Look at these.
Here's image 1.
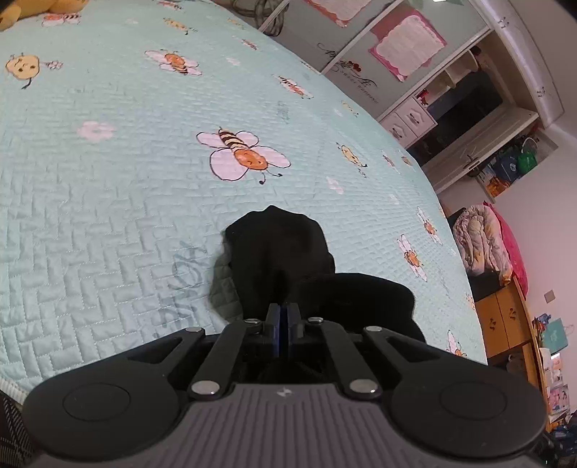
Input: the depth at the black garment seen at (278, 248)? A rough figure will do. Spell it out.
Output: eleven inches
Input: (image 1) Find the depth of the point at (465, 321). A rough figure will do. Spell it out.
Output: twenty-nine inches
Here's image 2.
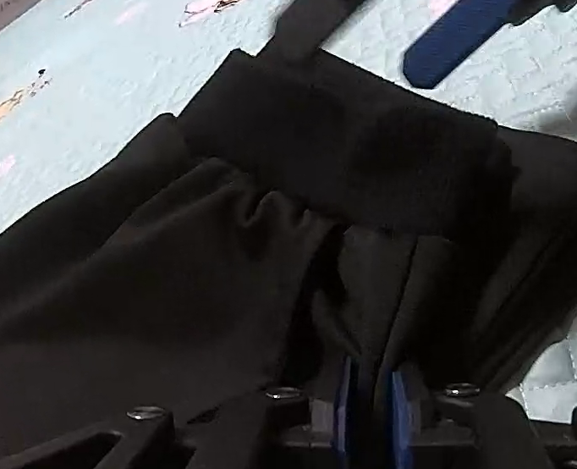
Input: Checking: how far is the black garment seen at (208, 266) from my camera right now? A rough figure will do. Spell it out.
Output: eight inches
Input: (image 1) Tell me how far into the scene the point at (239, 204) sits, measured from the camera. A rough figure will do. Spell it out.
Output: fifteen inches
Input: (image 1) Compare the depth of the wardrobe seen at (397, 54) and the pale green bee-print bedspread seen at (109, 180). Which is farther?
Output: the wardrobe
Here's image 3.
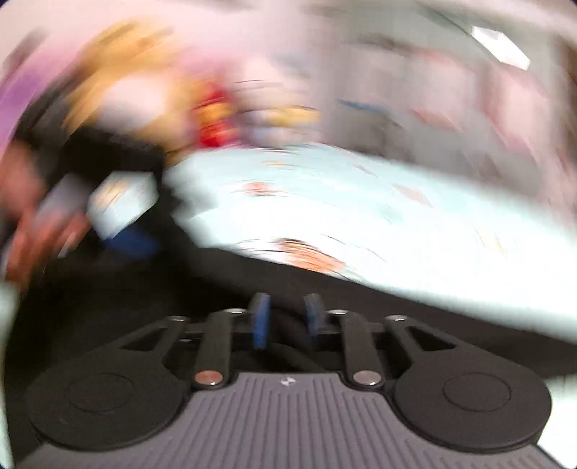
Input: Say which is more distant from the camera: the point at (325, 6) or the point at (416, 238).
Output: the point at (325, 6)
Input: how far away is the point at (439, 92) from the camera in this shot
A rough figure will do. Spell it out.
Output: sixty-nine inches
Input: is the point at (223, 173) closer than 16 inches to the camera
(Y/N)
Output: N
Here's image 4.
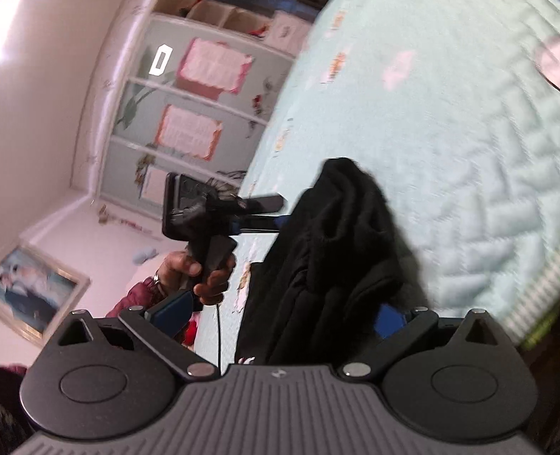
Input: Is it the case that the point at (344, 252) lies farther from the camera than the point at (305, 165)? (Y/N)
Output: N
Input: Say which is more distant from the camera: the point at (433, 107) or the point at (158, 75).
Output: the point at (158, 75)
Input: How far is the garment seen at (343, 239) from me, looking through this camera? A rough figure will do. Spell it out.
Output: five inches
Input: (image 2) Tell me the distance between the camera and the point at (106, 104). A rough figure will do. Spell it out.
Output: twenty-one inches
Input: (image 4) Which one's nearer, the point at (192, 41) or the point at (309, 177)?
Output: the point at (309, 177)
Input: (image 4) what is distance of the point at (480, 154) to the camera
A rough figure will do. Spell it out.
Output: four inches
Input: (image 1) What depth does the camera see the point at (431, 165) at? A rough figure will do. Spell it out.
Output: one hundred sixteen inches
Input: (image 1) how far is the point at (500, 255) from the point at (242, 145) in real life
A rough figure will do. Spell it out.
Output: sixty-six inches
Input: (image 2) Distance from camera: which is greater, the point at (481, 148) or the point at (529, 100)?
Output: the point at (529, 100)
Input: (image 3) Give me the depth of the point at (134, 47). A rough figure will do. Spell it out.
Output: twenty-four inches
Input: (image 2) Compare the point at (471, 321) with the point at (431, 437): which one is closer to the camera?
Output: the point at (431, 437)
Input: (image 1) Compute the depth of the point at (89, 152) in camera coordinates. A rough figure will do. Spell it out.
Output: ten inches
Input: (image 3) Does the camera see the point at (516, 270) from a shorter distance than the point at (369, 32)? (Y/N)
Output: Y
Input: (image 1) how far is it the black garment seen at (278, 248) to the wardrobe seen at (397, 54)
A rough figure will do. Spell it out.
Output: ninety-two inches
